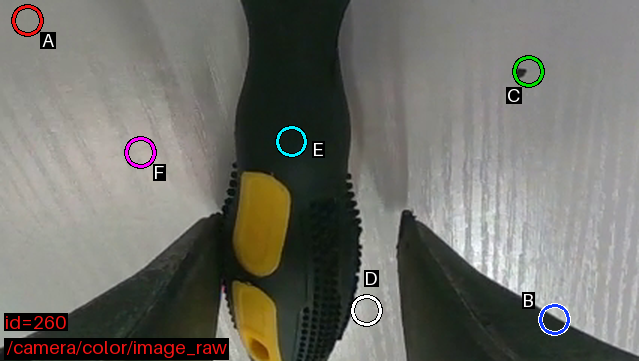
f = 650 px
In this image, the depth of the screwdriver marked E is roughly 0.120 meters.
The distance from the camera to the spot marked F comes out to 0.145 meters.
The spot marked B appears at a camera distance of 0.088 meters.
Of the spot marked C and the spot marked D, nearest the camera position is the spot marked C.
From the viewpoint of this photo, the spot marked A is 0.124 meters away.
